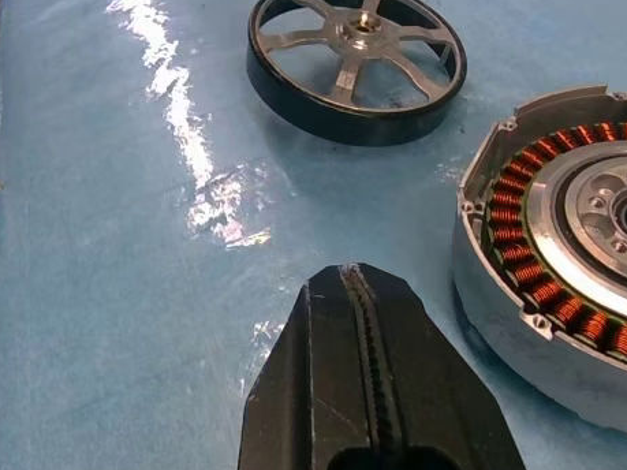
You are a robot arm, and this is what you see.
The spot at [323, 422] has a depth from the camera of 6 cm.
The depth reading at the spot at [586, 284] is 13 cm.
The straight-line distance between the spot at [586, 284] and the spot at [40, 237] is 17 cm.
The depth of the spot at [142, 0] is 30 cm.
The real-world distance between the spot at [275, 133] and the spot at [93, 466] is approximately 13 cm.
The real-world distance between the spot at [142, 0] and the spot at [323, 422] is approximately 30 cm.
